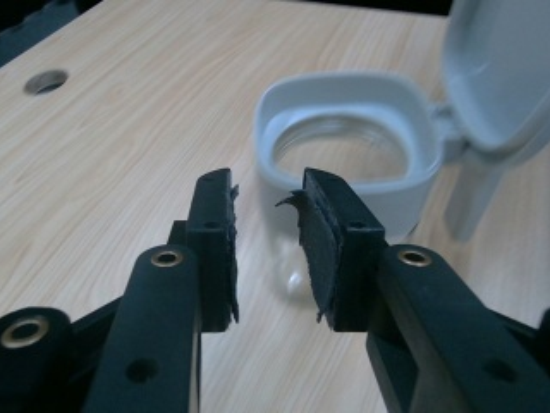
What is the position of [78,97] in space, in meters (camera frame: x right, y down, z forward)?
(-0.202, -0.112, 0.363)

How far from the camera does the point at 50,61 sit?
41.1cm

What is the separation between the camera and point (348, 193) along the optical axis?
3.80 inches

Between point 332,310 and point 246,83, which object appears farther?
point 246,83

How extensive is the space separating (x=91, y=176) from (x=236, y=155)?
0.393 feet

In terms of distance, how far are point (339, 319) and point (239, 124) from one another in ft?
0.854

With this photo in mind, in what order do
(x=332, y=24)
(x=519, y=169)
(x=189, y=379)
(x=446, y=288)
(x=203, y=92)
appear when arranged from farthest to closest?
(x=332, y=24)
(x=203, y=92)
(x=519, y=169)
(x=446, y=288)
(x=189, y=379)

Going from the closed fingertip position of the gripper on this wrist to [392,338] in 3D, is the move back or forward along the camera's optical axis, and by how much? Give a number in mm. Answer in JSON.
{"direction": "back", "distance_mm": 34}

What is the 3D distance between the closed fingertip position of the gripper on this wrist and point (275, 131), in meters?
0.084

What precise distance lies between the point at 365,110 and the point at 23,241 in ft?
0.813

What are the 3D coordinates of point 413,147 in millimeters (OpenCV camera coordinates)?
(62, -27, 174)

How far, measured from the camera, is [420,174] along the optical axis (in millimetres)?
147

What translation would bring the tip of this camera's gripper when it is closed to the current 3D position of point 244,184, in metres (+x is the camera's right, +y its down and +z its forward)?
(-0.023, -0.023, 0.167)

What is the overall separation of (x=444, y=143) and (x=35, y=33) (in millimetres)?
2160

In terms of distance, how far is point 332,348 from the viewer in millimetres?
205

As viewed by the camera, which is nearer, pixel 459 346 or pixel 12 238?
pixel 459 346

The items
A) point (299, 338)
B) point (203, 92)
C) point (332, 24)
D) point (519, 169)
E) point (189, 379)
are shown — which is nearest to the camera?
point (189, 379)

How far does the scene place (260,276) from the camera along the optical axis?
233 mm

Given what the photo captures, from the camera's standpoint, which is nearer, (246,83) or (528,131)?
(528,131)

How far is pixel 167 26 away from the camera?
1.459 feet

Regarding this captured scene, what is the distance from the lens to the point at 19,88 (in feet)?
1.242

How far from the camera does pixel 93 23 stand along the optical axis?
1.520 ft

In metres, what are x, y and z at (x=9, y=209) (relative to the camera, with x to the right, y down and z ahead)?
(-0.209, 0.002, 0.273)

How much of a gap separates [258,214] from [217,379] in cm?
11.1

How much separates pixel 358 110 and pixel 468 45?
6.5 cm

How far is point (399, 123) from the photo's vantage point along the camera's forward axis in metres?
0.183

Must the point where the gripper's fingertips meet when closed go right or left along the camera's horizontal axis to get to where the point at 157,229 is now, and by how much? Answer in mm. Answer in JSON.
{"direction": "left", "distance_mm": 83}
